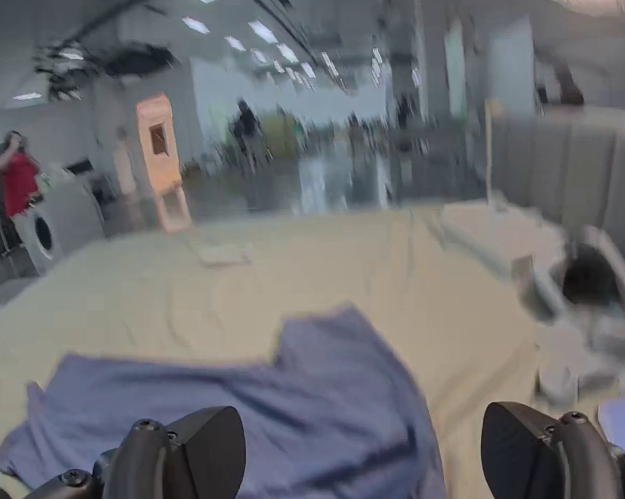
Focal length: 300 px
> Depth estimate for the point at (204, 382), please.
40.8 cm
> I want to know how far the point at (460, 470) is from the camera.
23.0 cm
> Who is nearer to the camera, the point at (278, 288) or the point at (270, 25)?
the point at (278, 288)
